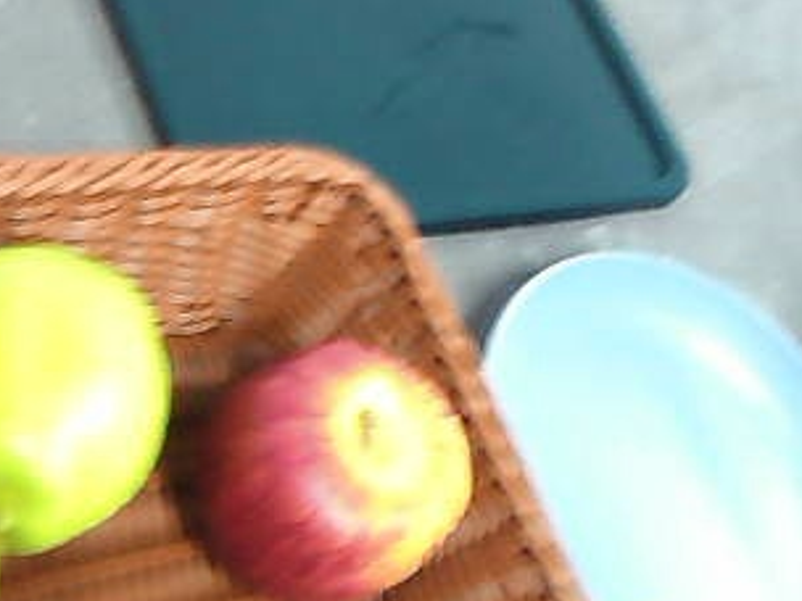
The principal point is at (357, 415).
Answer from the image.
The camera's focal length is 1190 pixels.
Compute the position of the red-yellow apple relative to the camera in mm. Axis convention: x right, y down, z forward. (-6, 15, 312)
